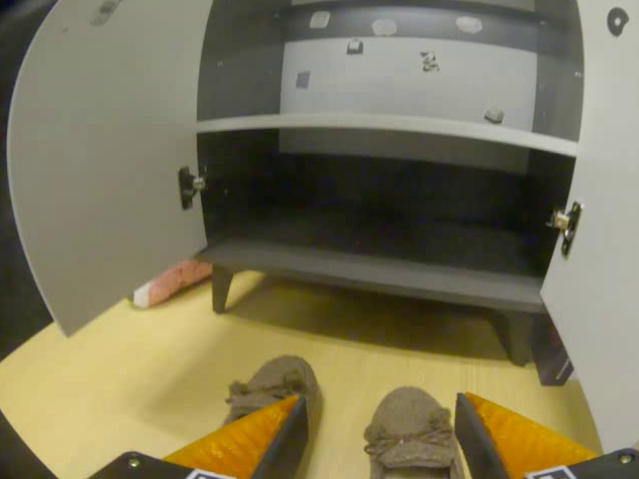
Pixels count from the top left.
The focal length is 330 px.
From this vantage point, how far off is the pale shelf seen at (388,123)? 33.1 cm.
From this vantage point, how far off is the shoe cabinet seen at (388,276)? 37.7 cm.
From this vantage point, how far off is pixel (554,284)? 27.7 cm.
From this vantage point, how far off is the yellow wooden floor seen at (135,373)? 36.3 cm.
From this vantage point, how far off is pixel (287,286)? 58.7 cm.
